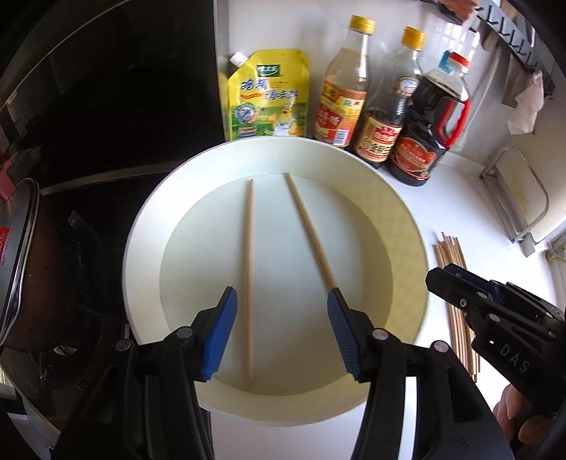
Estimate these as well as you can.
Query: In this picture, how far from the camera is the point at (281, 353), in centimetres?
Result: About 18.2 centimetres from the camera.
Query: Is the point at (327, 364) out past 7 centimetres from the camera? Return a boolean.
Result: true
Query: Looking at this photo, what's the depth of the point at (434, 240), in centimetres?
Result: That's 28.8 centimetres.
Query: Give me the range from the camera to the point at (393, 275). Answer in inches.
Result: The depth is 8.9 inches.
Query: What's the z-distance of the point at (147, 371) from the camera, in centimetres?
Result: Roughly 6.0 centimetres from the viewpoint.
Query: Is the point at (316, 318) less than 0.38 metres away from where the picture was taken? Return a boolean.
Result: true
